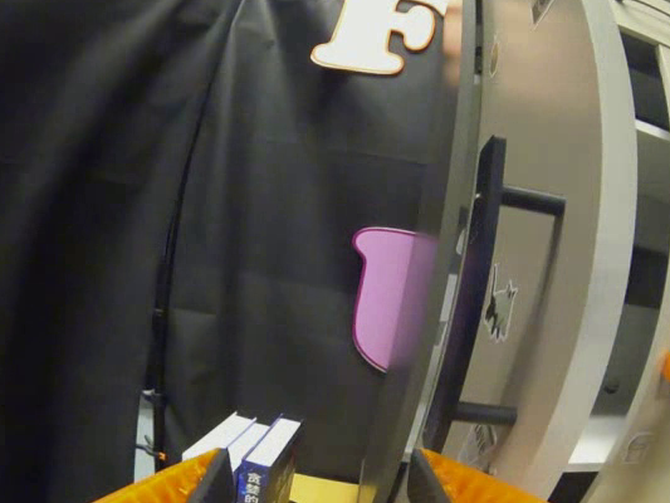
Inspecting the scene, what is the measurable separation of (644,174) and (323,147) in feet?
1.792

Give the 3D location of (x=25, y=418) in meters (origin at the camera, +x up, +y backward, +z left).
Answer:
(-0.263, -0.404, 0.448)

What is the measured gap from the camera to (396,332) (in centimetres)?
61.1

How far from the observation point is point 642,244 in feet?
1.922

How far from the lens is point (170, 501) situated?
0.293ft

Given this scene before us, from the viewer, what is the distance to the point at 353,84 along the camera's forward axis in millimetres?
671

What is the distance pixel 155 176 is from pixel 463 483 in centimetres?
58.6

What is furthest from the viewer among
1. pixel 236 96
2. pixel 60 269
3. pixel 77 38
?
pixel 236 96

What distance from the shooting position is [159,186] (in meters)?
0.561

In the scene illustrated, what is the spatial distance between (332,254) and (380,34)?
0.490 m

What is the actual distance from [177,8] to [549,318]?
677mm

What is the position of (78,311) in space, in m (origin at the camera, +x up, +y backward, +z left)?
(-0.089, -0.480, 0.363)

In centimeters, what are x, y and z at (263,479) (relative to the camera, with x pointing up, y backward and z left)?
(-28.2, -36.8, 7.8)

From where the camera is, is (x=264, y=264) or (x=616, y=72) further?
(x=264, y=264)

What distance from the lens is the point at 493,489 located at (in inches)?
3.86

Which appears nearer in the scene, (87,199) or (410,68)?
(87,199)

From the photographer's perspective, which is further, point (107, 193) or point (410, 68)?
point (410, 68)

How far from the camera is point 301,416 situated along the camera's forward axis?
66.2 centimetres

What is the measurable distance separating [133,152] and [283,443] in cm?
48.9

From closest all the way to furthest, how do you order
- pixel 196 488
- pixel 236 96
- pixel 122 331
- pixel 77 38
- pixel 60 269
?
pixel 196 488 → pixel 77 38 → pixel 60 269 → pixel 122 331 → pixel 236 96

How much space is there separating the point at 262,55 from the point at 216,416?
765 millimetres

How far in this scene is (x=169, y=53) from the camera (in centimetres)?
51.3

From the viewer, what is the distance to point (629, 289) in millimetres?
584
